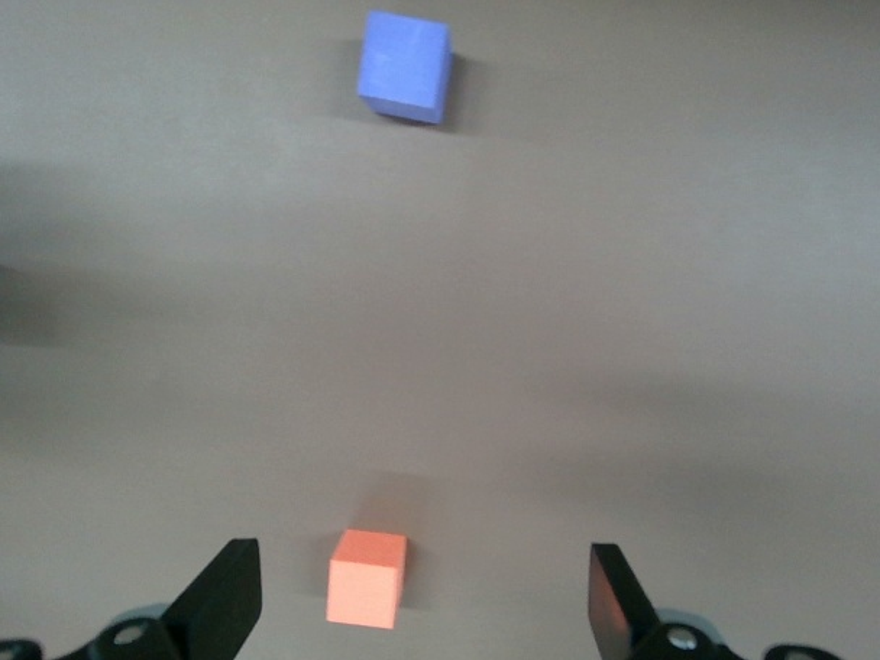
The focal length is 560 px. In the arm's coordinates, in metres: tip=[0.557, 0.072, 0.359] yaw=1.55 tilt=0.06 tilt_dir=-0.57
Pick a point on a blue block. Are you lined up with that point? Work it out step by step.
Blue block: pixel (403, 80)
Spot straight below the gripper: (463, 349)
Offset right in the picture ≈ -0.043 m
Offset up in the picture ≈ 0.217 m
Picture right, in the arm's axes = (cos(yaw), sin(yaw)) = (cos(1.55), sin(1.55)) = (0.021, 1.000)
Picture up, in the arm's axes = (-sin(yaw), cos(yaw)) = (-1.000, 0.021)
Move = offset right * picture right + offset up * picture up = -0.043 * (0.021, 1.000) + 0.217 * (-1.000, 0.021) = (-0.218, -0.038) m
Goal = tip + move = (0.557, 0.072) + (-0.218, -0.038) = (0.339, 0.034) m
Length of the move = sqrt((-0.218)^2 + (-0.038)^2) = 0.221 m
Lined up (within 0.02 m)? 0.221 >= 0.02, so no
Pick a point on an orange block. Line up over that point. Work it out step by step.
Orange block: pixel (368, 560)
Spot straight below the gripper: (463, 349)
Offset right in the picture ≈ -0.087 m
Offset up in the picture ≈ -0.188 m
Picture right, in the arm's axes = (cos(yaw), sin(yaw)) = (cos(1.55), sin(1.55)) = (0.021, 1.000)
Picture up, in the arm's axes = (-sin(yaw), cos(yaw)) = (-1.000, 0.021)
Move = offset right * picture right + offset up * picture up = -0.087 * (0.021, 1.000) + (-0.188) * (-1.000, 0.021) = (0.186, -0.091) m
Goal = tip + move = (0.557, 0.072) + (0.186, -0.091) = (0.743, -0.019) m
Length of the move = sqrt(0.186^2 + (-0.091)^2) = 0.207 m
Lined up before the move (within 0.02 m)? 0.207 >= 0.02, so no
